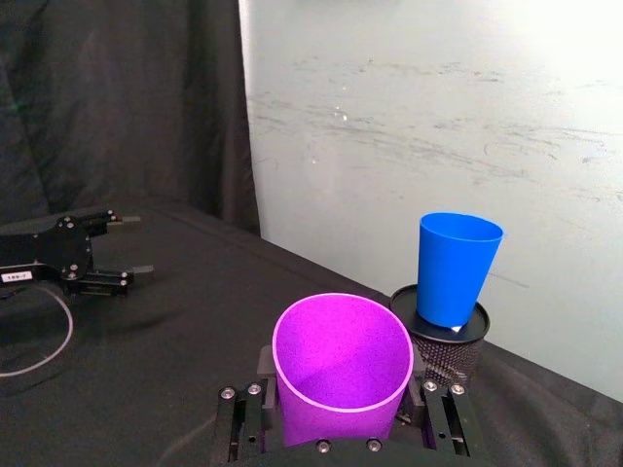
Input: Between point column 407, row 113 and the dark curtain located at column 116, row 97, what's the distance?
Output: 0.566 meters
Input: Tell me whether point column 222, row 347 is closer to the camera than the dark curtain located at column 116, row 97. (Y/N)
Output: Y
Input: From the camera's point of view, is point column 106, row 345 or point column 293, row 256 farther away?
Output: Point column 293, row 256
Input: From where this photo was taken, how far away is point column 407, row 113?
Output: 0.715 meters
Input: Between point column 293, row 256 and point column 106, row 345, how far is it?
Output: 0.296 meters
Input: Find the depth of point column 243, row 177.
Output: 0.988 meters
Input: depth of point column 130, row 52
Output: 0.739 meters
